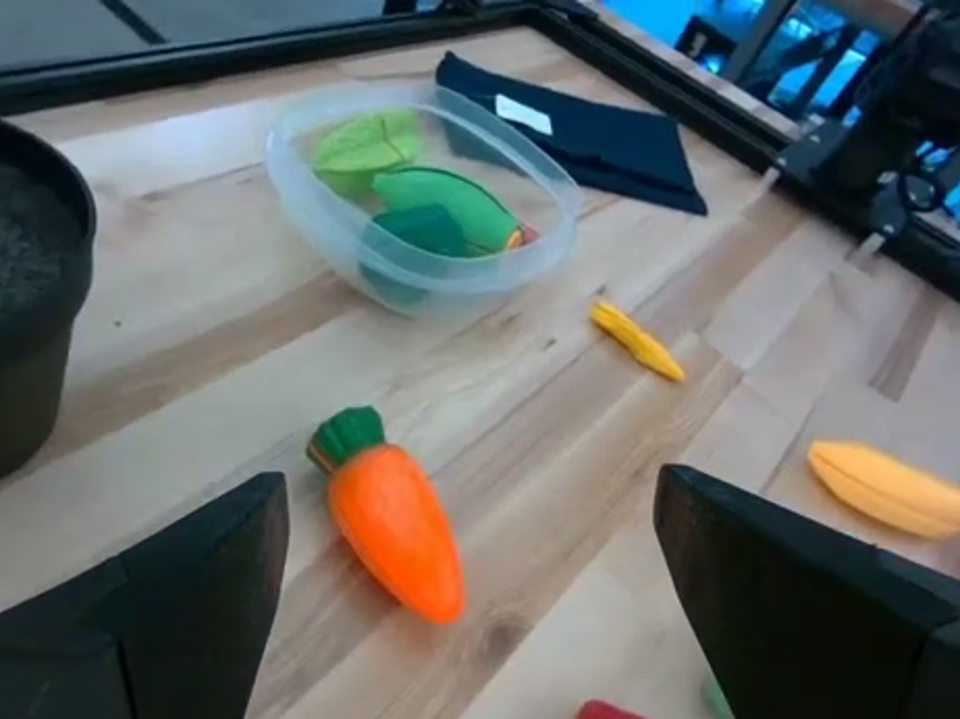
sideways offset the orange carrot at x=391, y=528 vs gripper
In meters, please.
0.017 m to the left
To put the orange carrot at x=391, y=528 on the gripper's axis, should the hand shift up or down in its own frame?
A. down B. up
A. down
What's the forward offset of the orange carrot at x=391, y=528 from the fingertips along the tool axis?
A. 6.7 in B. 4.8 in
B. 4.8 in
